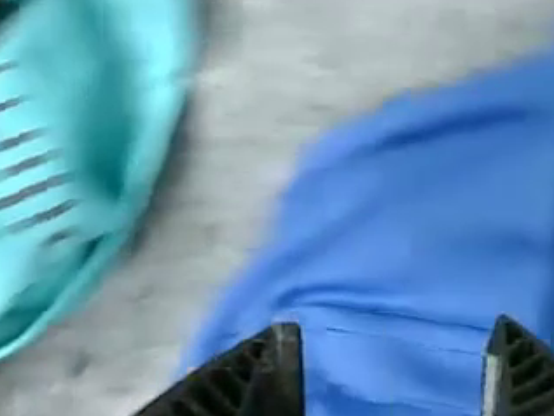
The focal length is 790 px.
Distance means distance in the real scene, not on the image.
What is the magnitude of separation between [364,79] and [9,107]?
0.092m

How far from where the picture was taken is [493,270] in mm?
184

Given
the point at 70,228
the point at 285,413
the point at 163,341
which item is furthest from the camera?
the point at 163,341

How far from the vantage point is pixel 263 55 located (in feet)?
0.733

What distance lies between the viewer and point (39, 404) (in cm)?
23.7

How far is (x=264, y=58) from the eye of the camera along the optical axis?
223 millimetres

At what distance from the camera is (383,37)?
0.719ft

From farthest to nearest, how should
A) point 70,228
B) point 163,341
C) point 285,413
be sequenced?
point 163,341 → point 70,228 → point 285,413

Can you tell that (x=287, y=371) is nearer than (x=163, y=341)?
Yes

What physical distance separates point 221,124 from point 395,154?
5.3 cm

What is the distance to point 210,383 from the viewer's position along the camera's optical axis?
115mm

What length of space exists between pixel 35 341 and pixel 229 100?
90mm

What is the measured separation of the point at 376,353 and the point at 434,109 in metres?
0.064

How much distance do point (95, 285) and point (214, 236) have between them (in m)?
0.035

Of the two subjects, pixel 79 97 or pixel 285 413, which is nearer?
pixel 285 413

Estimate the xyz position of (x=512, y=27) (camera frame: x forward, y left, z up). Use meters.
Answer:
(0.215, -0.065, 0.050)

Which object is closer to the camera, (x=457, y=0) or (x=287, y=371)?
(x=287, y=371)

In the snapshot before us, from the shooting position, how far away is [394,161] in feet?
0.658

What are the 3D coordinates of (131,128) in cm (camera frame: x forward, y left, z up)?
(21.6, 3.9, 2.1)

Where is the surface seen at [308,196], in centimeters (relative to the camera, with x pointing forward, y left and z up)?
(20.8, -0.8, 0.3)

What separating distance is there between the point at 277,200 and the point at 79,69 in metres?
0.063

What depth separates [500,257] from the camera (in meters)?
0.184

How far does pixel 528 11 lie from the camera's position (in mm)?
214
